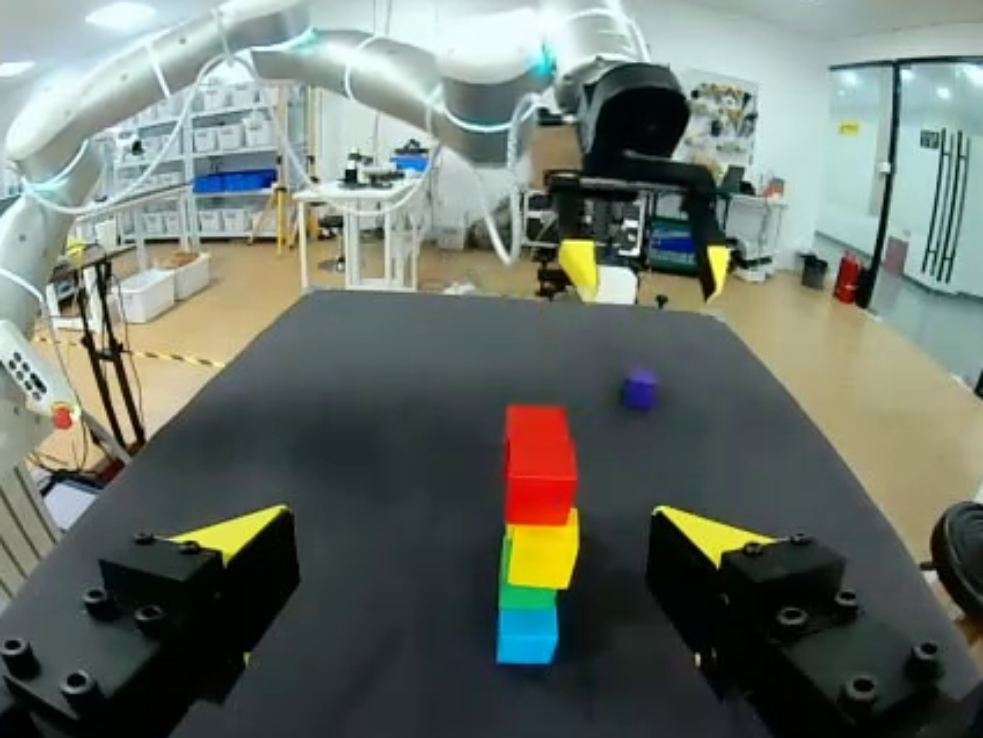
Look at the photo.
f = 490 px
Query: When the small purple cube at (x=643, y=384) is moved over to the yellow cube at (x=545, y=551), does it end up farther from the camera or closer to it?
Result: Closer
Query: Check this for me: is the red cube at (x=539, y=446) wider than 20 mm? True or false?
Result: True
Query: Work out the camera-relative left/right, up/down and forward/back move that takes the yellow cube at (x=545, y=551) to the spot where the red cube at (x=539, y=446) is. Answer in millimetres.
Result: Left 2 mm, up 46 mm, forward 19 mm
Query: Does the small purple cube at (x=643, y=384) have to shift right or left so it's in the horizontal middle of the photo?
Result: Left
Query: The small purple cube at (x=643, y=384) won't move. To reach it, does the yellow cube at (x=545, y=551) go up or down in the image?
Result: Up
